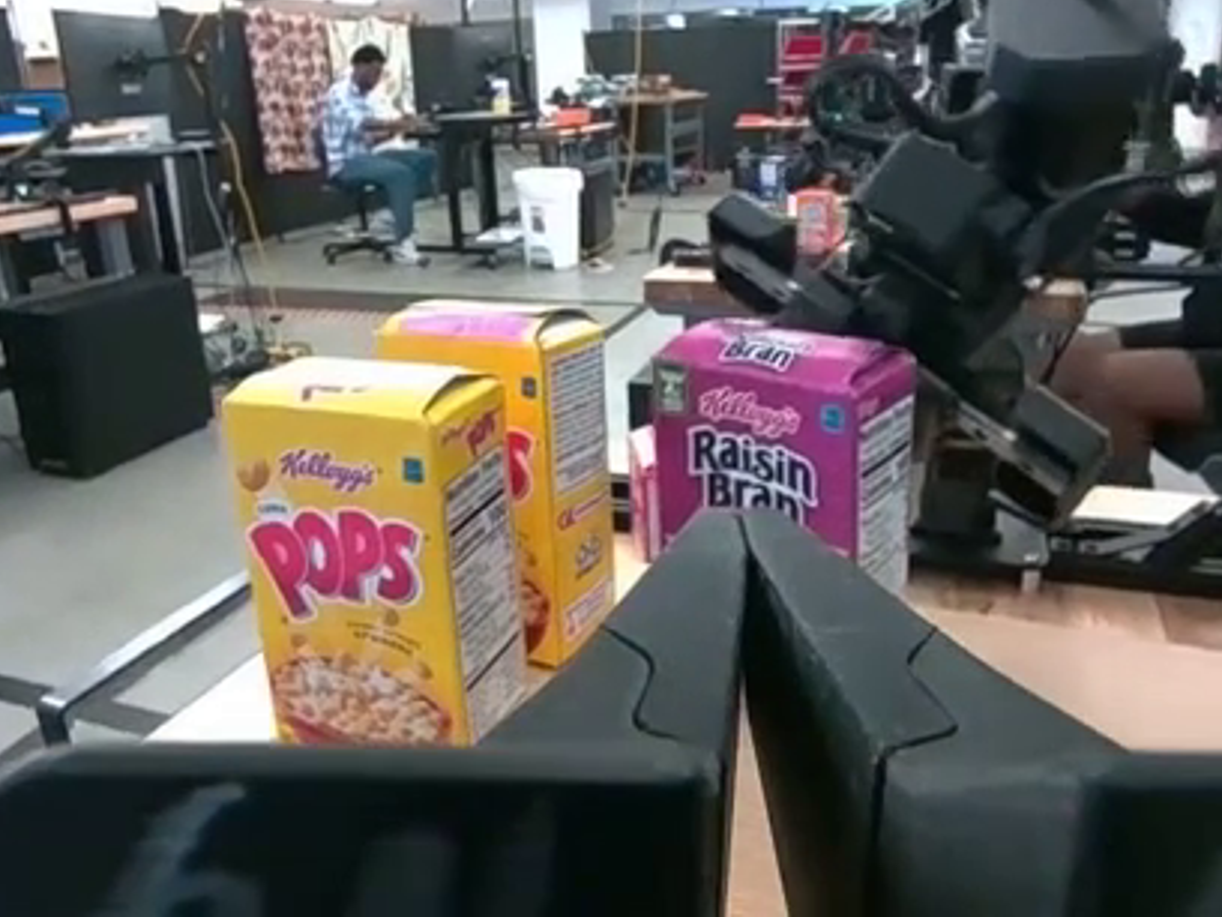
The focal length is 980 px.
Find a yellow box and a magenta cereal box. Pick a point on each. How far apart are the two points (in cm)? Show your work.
Yellow box: at (363, 439), depth ~ 27.5 cm
Magenta cereal box: at (783, 406), depth ~ 29.8 cm
Gap across the image ~ 12.2 cm
Depth gap = 29.8 - 27.5 = 2.3 cm
Distance = sqrt(gap across the image**2 + depth gap**2) = sqrt(12.2**2 + 2.3**2) = 12.4 cm
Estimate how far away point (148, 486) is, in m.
3.181
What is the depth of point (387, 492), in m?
0.278
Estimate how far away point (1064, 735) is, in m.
0.061
